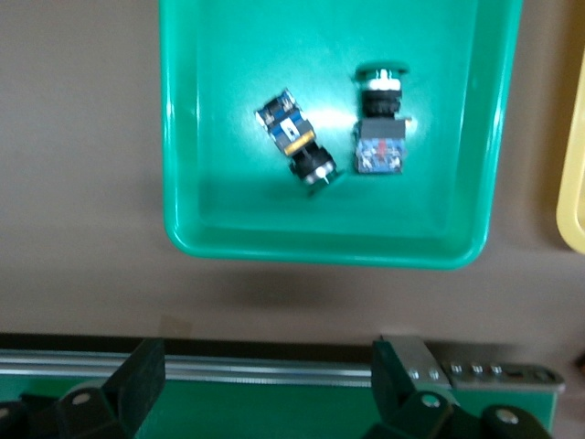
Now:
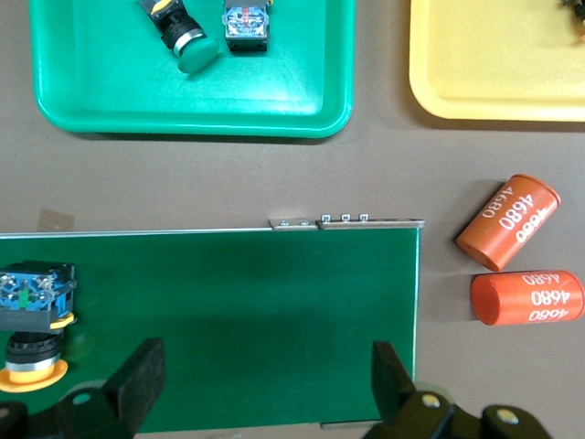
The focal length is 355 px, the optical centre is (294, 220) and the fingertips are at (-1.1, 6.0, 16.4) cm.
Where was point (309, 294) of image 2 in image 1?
out of view
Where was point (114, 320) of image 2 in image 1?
out of view
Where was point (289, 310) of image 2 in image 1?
out of view
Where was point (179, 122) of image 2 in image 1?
[303, 251]
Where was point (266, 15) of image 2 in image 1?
[403, 148]
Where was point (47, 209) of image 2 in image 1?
[167, 316]
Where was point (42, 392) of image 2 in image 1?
out of view
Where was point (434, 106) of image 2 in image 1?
[581, 243]
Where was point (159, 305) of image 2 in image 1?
out of view
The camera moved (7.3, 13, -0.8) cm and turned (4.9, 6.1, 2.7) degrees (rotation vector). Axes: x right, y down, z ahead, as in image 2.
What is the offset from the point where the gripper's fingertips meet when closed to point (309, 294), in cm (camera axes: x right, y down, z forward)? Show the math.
Same point in image 1: out of view, so can't triangulate
Depth ≈ 26.1 cm
Right of the camera = (x - centre x) * depth / focal length = (309 - 294) * 26.1 / 355 = 1.1 cm
Down from the camera = (y - centre y) * depth / focal length = (294 - 220) * 26.1 / 355 = 5.4 cm
Offset = (right, down, depth) - fingertips = (1.1, 5.4, 26.1) - (-1.1, 6.0, 16.4) = (2.2, -0.6, 9.7) cm
Between the fingers? no
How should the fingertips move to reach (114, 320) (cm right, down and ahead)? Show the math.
Same point in image 1: out of view, so can't triangulate
Depth ≈ 25.0 cm
Right of the camera = (x - centre x) * depth / focal length = (114 - 294) * 25.0 / 355 = -12.7 cm
Down from the camera = (y - centre y) * depth / focal length = (320 - 220) * 25.0 / 355 = 7.0 cm
Offset = (right, down, depth) - fingertips = (-12.7, 7.0, 25.0) - (-1.1, 6.0, 16.4) = (-11.6, 1.0, 8.6) cm
Between the fingers? no
